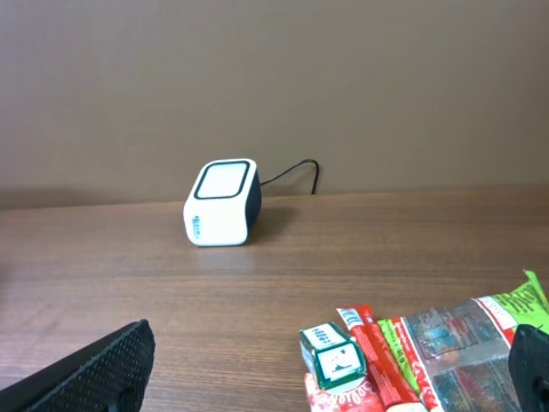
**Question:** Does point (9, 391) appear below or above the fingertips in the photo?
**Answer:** below

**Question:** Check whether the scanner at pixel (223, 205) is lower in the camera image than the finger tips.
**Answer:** no

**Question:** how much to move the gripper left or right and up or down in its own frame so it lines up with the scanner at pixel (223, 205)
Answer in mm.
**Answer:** 148 mm left and 137 mm down

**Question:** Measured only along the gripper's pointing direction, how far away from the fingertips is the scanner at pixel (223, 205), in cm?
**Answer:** 38.0 cm

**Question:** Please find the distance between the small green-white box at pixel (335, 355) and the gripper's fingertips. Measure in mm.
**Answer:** 193 mm

